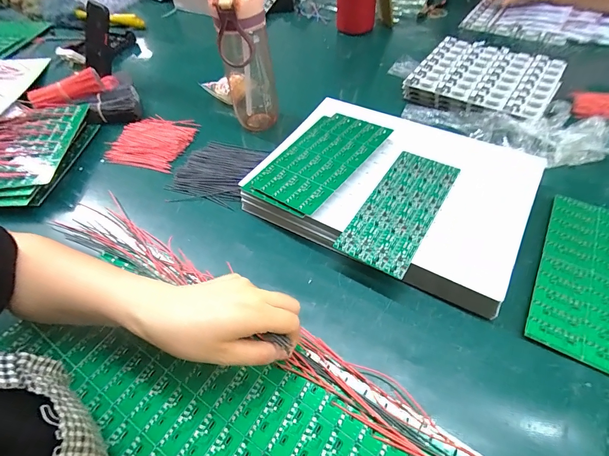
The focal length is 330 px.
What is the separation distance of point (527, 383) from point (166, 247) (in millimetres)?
413

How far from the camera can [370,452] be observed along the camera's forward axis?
27.5 centimetres

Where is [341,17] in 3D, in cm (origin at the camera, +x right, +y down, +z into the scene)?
(8.9, -50.9, 80.1)

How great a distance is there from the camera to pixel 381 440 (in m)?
0.28

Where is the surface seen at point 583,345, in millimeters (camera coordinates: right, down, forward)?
(263, 112, 313)

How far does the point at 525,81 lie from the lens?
0.53 metres

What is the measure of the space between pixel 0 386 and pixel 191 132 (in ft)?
1.46

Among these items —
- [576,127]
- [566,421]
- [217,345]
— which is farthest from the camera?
[576,127]

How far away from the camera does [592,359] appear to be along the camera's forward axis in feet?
1.00

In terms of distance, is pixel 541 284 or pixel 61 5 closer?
pixel 541 284

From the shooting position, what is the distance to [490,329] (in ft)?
1.10

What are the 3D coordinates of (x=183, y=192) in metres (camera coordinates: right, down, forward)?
(-0.176, -0.052, 0.483)

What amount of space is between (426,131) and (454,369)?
32.1 centimetres

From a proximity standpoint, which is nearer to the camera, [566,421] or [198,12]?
[566,421]

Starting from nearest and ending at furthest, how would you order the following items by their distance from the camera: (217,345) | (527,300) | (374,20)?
(217,345)
(527,300)
(374,20)

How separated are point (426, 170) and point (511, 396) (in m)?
0.26

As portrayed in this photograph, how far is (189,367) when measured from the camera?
330 mm

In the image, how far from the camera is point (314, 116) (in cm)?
50.9

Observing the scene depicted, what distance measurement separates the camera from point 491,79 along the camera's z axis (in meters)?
0.54

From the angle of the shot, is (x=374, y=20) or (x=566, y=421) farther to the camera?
(x=374, y=20)

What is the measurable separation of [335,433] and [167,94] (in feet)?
2.13

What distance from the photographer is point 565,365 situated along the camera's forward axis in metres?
0.31

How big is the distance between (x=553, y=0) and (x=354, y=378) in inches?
33.90
